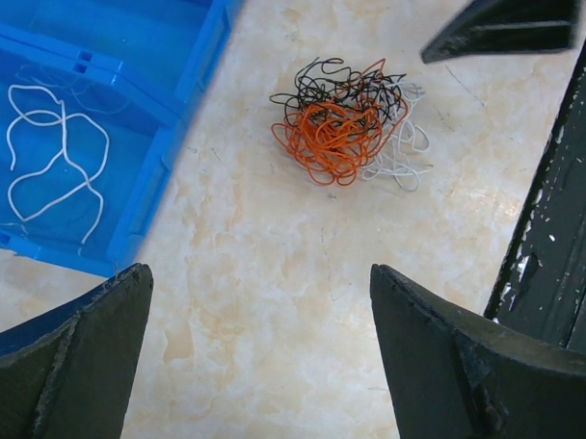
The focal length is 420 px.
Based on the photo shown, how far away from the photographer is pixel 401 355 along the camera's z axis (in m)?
0.12

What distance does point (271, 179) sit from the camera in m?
0.41

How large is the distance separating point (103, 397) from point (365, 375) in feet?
1.02

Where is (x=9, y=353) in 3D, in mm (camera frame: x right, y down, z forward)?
(-50, 24, 69)

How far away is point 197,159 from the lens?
41.1 centimetres

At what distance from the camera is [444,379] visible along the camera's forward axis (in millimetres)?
91

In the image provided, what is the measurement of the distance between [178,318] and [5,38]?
27.7 cm

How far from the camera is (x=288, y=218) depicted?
40.0cm

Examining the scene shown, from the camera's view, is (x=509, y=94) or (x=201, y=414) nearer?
(x=201, y=414)

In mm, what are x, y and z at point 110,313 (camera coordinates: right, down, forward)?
(-49, 25, 106)

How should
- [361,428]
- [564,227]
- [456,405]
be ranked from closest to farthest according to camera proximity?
[456,405]
[361,428]
[564,227]

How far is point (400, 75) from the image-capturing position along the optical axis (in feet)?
1.38

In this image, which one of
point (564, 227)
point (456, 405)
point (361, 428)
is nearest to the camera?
point (456, 405)

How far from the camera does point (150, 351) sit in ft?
1.25

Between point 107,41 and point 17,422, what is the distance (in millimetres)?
455

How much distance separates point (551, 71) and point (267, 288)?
34.4 cm

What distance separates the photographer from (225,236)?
398mm

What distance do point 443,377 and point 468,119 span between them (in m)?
0.37

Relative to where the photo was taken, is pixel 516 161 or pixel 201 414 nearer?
pixel 201 414

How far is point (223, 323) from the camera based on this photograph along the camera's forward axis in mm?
385

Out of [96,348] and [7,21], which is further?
[7,21]

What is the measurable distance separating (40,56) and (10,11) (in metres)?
0.15

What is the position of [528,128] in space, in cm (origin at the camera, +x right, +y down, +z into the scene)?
(22.2, -8.6, 41.2)
